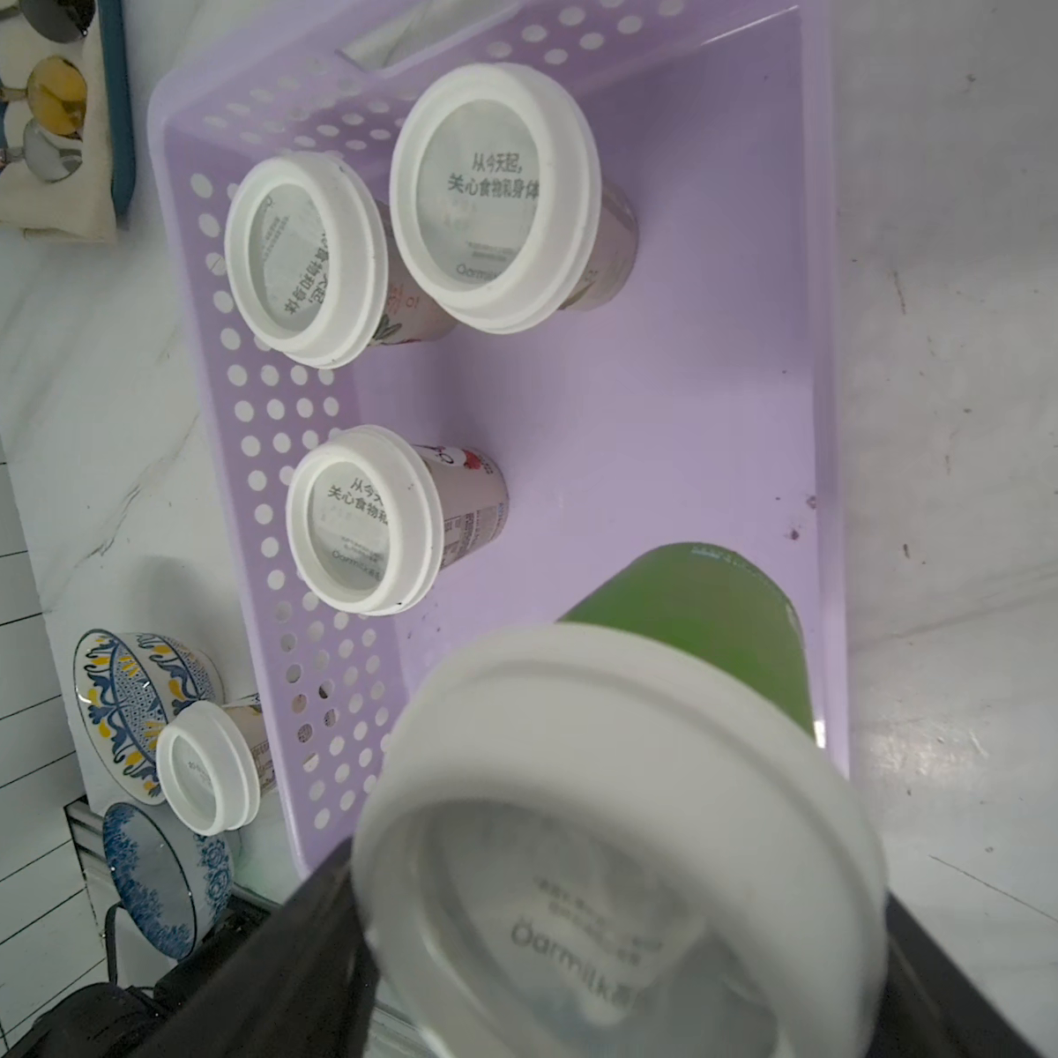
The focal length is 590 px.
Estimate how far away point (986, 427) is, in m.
0.20
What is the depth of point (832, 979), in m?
0.06
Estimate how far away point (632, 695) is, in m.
0.07
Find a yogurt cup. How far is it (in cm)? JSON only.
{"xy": [519, 233], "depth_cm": 18.1}
